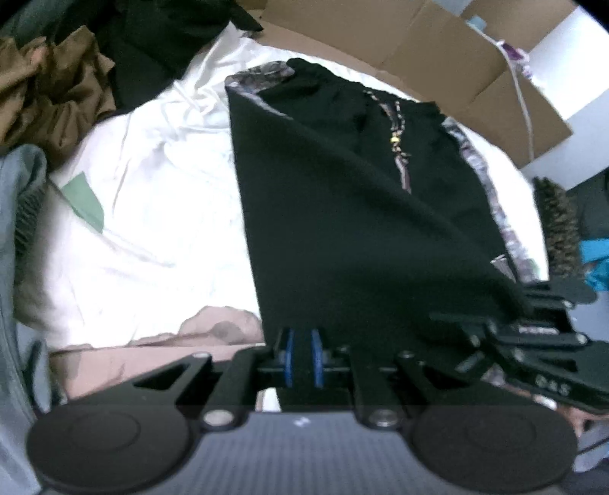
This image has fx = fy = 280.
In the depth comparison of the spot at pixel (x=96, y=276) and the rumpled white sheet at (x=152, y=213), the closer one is the spot at pixel (x=96, y=276).
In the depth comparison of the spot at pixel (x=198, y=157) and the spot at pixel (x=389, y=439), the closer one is the spot at pixel (x=389, y=439).
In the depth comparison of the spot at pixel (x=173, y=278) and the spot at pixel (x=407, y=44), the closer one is the spot at pixel (x=173, y=278).
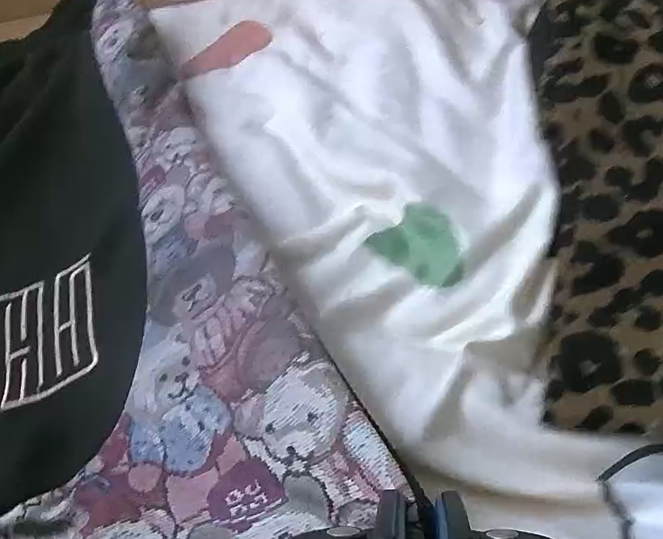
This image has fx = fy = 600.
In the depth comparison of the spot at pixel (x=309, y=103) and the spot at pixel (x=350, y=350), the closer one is the spot at pixel (x=350, y=350).
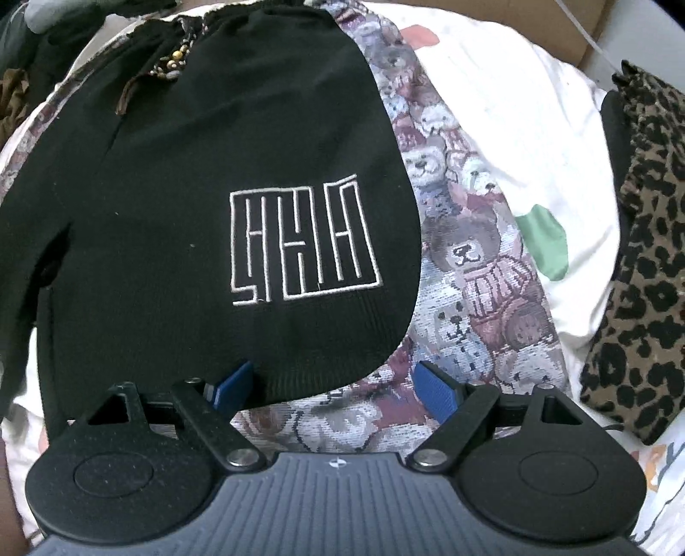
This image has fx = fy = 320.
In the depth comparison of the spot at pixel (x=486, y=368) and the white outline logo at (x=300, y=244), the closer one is the spot at pixel (x=486, y=368).
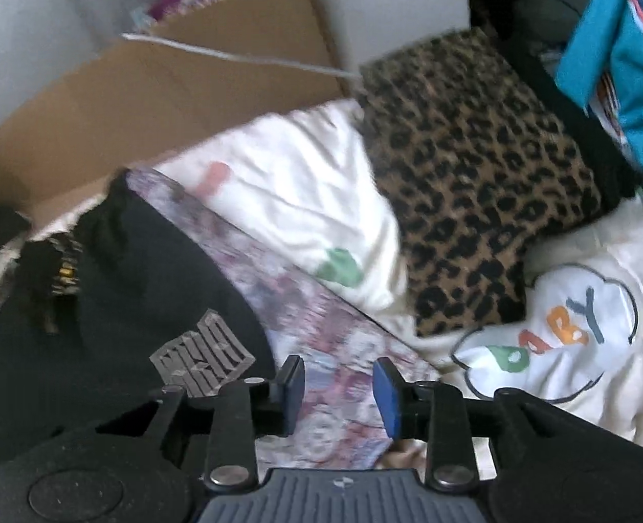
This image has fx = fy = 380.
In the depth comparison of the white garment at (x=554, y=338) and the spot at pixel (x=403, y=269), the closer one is the white garment at (x=554, y=338).
